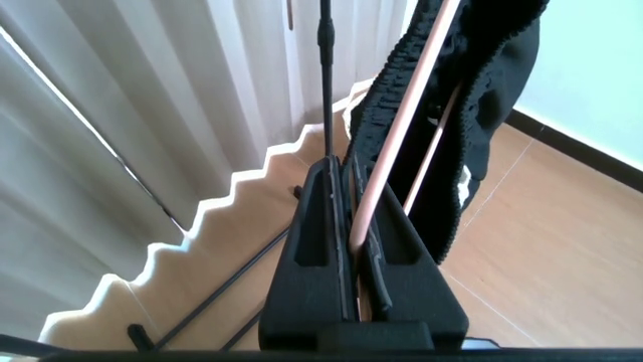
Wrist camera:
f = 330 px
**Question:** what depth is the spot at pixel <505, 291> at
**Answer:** 1.17 m

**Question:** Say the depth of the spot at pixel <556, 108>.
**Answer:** 1.41 m

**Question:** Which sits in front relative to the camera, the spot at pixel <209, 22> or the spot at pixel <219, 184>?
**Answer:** the spot at pixel <209, 22>

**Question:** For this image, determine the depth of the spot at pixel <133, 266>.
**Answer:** 1.21 m

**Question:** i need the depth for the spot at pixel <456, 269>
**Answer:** 1.21 m

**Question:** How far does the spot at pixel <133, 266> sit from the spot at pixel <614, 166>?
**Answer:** 1.97 m

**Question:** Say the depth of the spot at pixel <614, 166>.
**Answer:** 1.36 m

